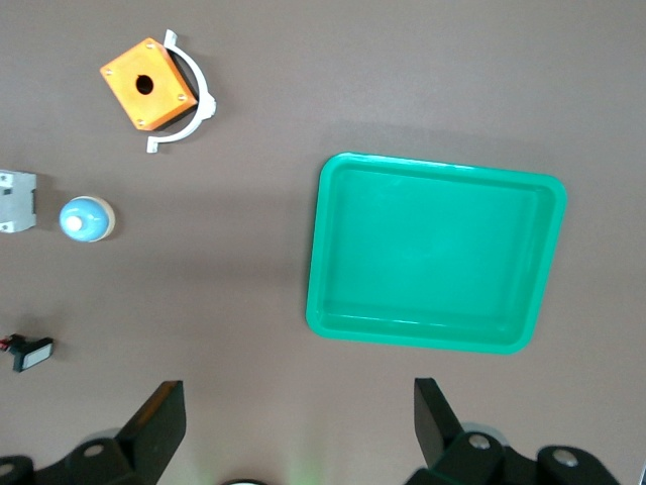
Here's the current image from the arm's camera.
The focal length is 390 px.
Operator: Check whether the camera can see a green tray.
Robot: yes
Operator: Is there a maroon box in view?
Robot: no
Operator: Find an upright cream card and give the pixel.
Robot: not in view
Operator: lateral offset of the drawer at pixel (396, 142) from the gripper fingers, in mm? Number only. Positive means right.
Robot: no drawer in view
